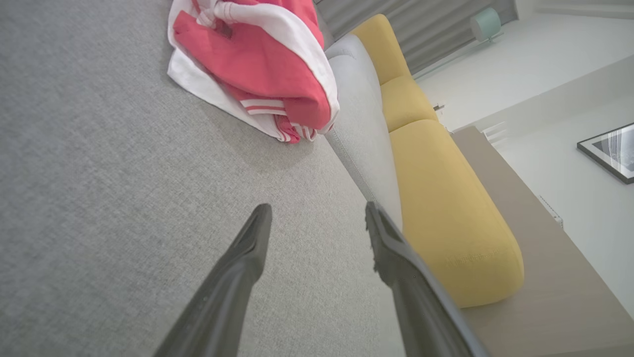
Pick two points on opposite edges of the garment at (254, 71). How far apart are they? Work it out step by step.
Actual span: about 13.8 cm
Edge pixels: (167, 71), (332, 71)
Span in pixels = 332 - 167 = 165 px
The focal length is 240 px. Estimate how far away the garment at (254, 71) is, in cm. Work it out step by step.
Depth = focal length * actual span / span in pixels = 240 * 13.8 / 165 = 20.1 cm
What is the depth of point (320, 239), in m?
0.272
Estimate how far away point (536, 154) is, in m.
1.623
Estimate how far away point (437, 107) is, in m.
2.308
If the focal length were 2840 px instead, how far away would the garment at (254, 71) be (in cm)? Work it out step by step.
Depth = focal length * actual span / span in pixels = 2840 * 13.8 / 165 = 237.5 cm
